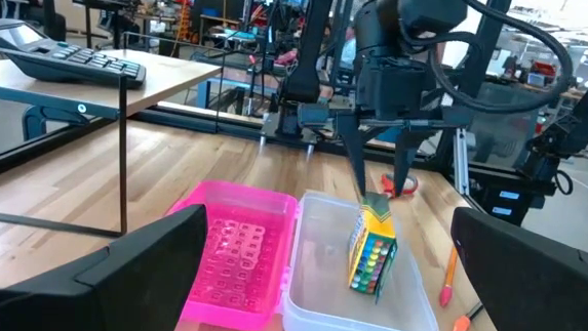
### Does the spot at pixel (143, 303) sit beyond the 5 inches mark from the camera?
No.

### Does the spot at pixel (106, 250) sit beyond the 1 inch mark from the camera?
Yes.

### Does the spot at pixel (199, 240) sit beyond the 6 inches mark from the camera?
No.

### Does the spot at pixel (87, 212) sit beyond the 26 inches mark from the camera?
No.

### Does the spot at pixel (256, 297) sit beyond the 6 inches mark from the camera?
Yes.

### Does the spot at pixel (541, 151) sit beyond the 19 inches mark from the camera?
Yes.

